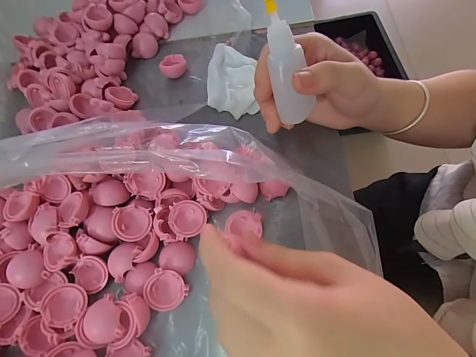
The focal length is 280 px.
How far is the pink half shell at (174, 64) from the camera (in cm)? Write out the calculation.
Opposite edges: (158, 66), (186, 66)
Physical size ≈ 3.1 cm
Size in pixels = 186 - 158 = 28 px
Distance from the camera = focal length · physical size / size in pixels = 280 · 3.1 / 28 = 31.0 cm
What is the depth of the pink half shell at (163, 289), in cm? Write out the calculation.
Opposite edges: (177, 273), (152, 309)
Physical size ≈ 3.3 cm
Size in pixels = √((177 - 152)² + (309 - 273)²) = 44 px
Distance from the camera = focal length · physical size / size in pixels = 280 · 3.3 / 44 = 21.0 cm
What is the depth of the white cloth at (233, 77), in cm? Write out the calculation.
Opposite edges: (233, 47), (233, 116)
Physical size ≈ 7.4 cm
Size in pixels = 116 - 47 = 69 px
Distance from the camera = focal length · physical size / size in pixels = 280 · 7.4 / 69 = 30.0 cm
